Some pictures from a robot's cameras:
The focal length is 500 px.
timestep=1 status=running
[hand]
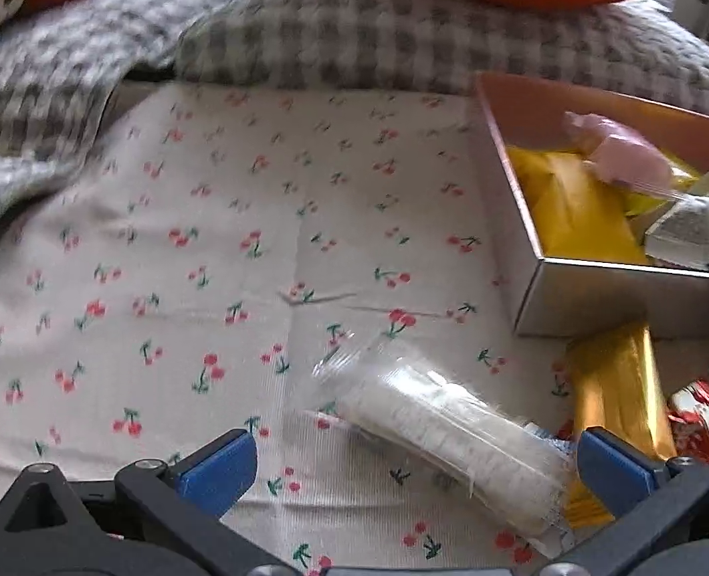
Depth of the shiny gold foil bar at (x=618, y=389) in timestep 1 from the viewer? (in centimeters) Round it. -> Around 16 cm.
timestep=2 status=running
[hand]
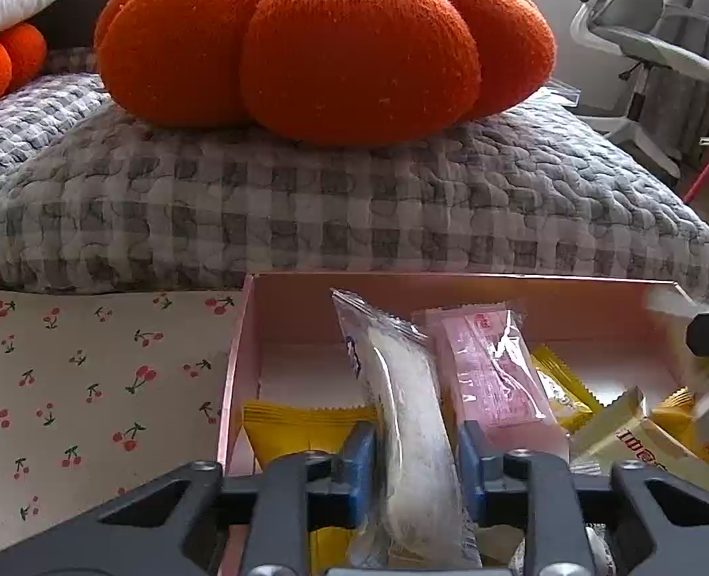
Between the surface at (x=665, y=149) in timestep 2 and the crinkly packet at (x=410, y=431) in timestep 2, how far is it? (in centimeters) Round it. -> Somewhere around 203 cm.
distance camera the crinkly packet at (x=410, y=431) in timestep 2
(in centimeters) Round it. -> Roughly 14 cm.
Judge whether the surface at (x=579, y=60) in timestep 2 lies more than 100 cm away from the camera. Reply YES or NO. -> YES
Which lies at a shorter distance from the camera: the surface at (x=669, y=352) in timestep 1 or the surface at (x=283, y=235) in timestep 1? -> The surface at (x=669, y=352) in timestep 1 is in front.
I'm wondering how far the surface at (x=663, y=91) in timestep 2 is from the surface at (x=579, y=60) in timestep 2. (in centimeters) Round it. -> It's about 44 cm.
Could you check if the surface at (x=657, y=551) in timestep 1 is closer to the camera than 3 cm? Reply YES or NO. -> NO
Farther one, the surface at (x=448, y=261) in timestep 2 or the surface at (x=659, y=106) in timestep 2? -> The surface at (x=659, y=106) in timestep 2 lies farther out.
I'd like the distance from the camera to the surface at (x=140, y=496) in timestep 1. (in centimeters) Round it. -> About 8 cm.
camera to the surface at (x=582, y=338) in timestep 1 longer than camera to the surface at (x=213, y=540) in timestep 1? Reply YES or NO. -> YES
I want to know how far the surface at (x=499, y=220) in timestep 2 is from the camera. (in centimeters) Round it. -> Its depth is about 31 cm.
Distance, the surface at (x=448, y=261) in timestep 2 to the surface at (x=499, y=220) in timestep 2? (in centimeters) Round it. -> About 4 cm apart.
